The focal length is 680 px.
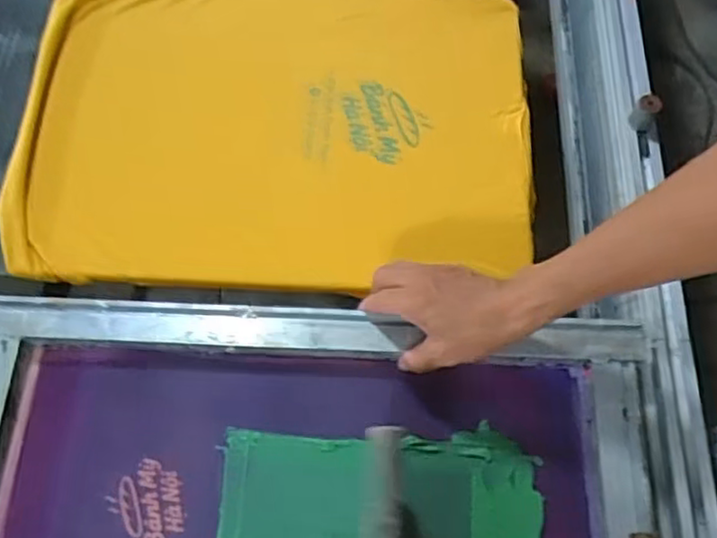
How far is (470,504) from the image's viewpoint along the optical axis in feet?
1.83

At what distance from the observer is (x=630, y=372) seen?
0.59 metres

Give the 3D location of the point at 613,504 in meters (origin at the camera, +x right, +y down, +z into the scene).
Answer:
(0.207, 0.191, 0.543)

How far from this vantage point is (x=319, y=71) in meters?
0.76

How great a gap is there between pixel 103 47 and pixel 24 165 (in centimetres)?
15.2

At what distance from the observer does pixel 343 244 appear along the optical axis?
2.231ft

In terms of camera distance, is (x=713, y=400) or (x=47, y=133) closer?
(x=47, y=133)

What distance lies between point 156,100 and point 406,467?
0.45 metres

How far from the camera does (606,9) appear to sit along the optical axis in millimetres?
813

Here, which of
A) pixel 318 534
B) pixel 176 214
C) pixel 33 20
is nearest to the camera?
pixel 318 534

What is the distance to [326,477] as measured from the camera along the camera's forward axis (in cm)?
56.7

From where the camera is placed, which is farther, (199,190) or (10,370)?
(199,190)

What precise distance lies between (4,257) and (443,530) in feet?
1.59

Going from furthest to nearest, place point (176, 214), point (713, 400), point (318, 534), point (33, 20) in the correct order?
point (713, 400) > point (33, 20) > point (176, 214) > point (318, 534)

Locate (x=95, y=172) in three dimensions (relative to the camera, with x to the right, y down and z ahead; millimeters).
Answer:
(-269, -99, 698)

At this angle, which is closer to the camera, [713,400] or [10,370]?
[10,370]

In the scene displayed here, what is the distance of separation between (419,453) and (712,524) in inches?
10.00

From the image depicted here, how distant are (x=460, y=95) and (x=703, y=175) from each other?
0.35 metres

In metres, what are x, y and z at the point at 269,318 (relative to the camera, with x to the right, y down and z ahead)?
(-0.080, 0.045, 0.603)

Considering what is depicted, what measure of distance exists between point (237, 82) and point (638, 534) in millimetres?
581

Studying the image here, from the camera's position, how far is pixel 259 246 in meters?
0.67

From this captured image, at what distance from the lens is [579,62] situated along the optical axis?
77.9cm

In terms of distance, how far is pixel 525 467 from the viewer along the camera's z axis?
57.5cm
